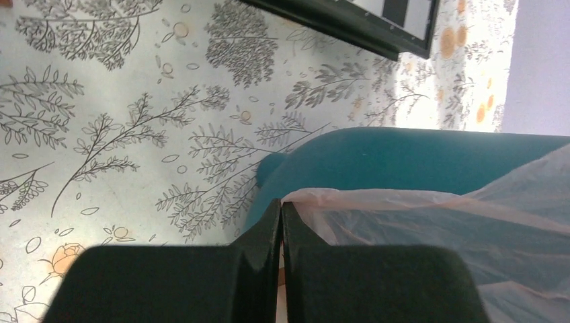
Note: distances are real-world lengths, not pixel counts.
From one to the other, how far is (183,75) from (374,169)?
134mm

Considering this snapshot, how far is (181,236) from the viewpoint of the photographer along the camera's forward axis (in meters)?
0.211

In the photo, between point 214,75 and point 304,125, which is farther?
point 304,125

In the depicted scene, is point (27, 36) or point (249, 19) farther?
point (249, 19)

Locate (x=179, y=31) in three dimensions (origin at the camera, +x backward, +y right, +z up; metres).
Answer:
(-0.182, -0.067, 0.084)

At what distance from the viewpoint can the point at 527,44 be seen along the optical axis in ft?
1.825

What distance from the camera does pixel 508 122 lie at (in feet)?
1.948

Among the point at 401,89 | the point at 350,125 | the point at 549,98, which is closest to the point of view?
the point at 350,125

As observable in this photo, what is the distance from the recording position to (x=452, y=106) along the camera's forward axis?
0.429 metres

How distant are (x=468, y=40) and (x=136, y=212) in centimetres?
47.9

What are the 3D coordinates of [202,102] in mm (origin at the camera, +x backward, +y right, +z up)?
(-200, -58, 43)

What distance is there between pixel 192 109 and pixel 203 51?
0.039 meters

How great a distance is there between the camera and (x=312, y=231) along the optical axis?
0.099m

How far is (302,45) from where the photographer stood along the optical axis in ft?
0.791

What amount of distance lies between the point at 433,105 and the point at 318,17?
24.5 centimetres

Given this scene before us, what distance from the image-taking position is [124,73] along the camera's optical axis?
16.8 cm

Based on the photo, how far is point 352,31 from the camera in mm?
254
